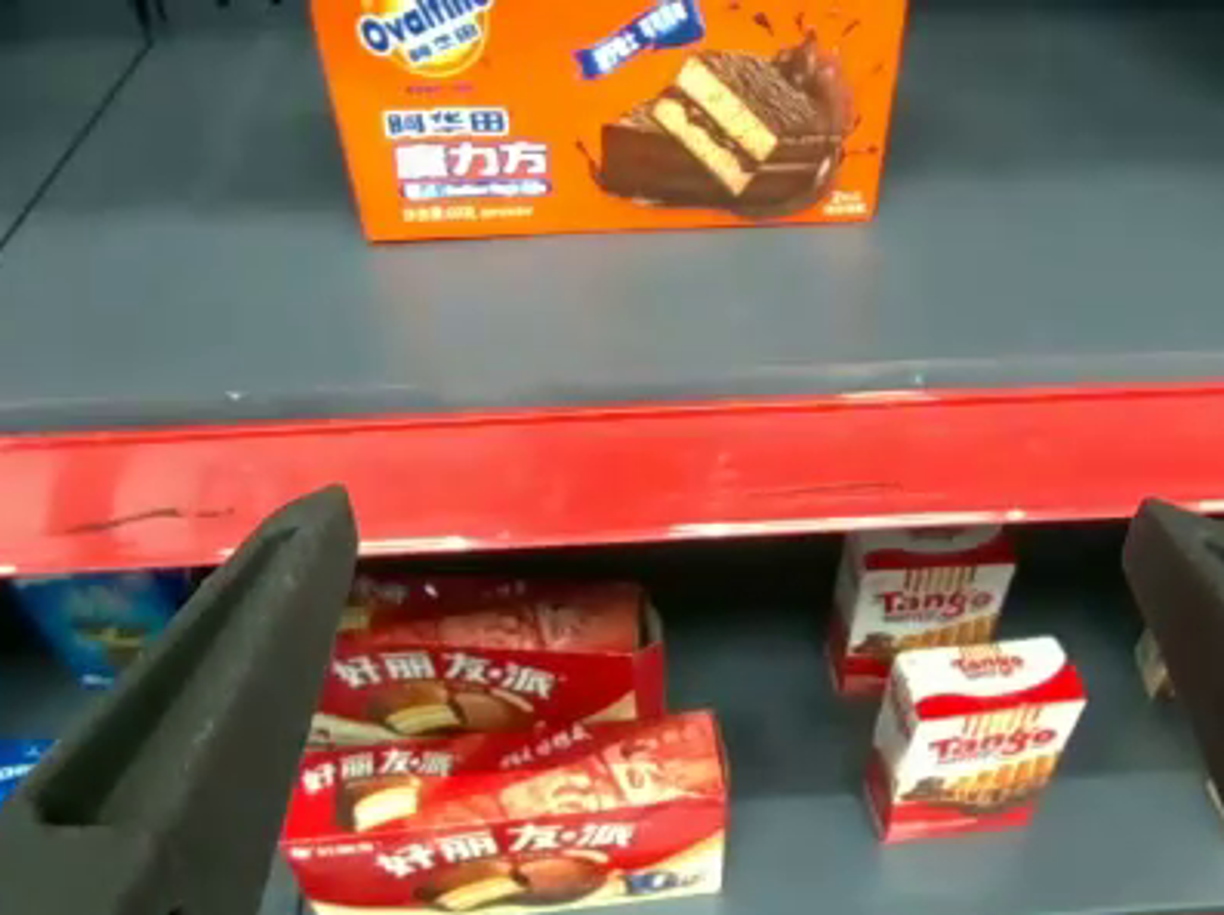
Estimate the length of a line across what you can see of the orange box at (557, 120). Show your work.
Real span ≈ 17.7 cm
Opposite edges: (337, 120), (889, 120)
Span in pixels = 889 - 337 = 552 px
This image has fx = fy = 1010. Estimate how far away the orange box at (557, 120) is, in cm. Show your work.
Distance from the camera = focal length × real span / span in pixels = 1010 × 17.7 / 552 = 32.4 cm
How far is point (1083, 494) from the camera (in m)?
0.32
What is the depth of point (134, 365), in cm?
30.1
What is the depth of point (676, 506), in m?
0.31
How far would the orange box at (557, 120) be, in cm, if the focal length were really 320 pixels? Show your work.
Distance from the camera = focal length × real span / span in pixels = 320 × 17.7 / 552 = 10.3 cm
